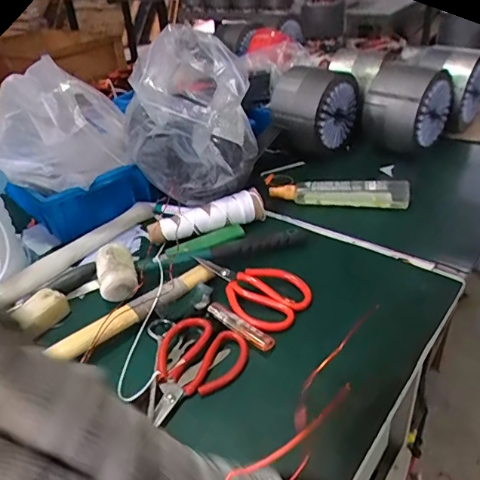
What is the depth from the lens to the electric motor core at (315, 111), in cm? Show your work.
Edge pixels: (270, 109), (361, 110)
Real size across the view ≈ 17.6 cm
Apparent size = √((361 - 270)² + (110 - 109)²) = 91 px
Focal length ≈ 470 px
Distance from the camera = focal length × real size / apparent size = 470 × 17.6 / 91 = 90.9 cm
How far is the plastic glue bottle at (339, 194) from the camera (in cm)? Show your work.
Edge pixels: (269, 194), (410, 194)
Real size across the view ≈ 22.8 cm
Apparent size = 410 - 269 = 141 px
Distance from the camera = focal length × real size / apparent size = 470 × 22.8 / 141 = 76.0 cm
